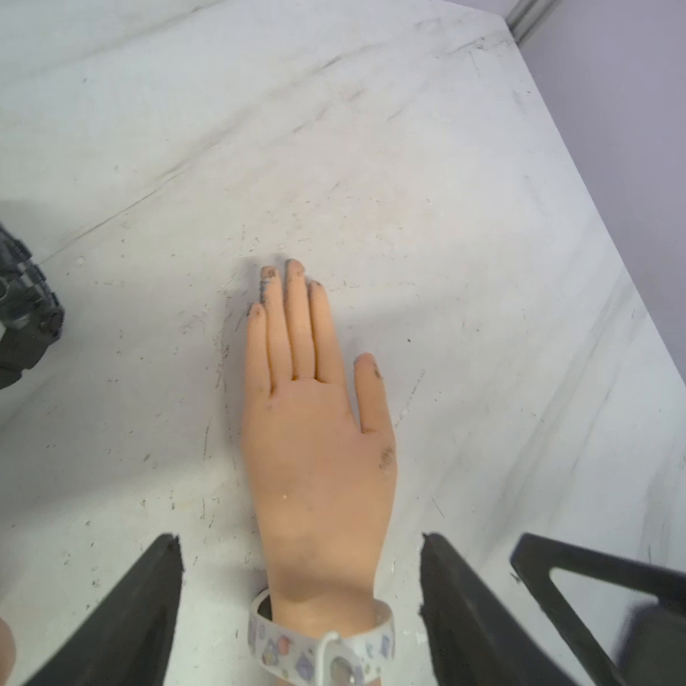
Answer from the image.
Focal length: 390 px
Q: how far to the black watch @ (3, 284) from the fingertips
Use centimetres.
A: 15 cm
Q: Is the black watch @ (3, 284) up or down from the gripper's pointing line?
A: up
